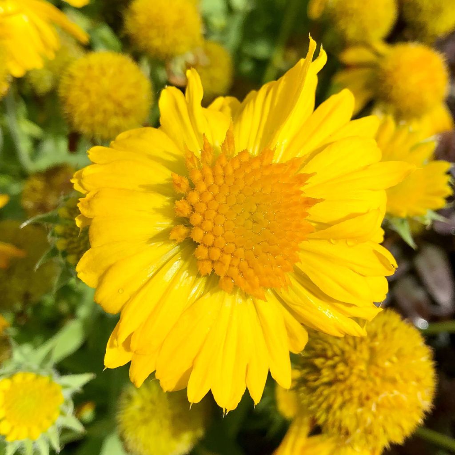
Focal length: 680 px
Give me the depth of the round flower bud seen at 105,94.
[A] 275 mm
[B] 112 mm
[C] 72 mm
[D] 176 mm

[D]

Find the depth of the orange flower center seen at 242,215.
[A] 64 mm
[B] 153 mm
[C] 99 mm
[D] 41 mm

[B]

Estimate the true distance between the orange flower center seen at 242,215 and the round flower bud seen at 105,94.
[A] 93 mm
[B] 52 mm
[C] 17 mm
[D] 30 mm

[B]

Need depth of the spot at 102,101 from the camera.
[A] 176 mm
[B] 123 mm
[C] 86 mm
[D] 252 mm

[A]

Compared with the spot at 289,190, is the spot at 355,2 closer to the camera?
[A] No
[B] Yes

[A]

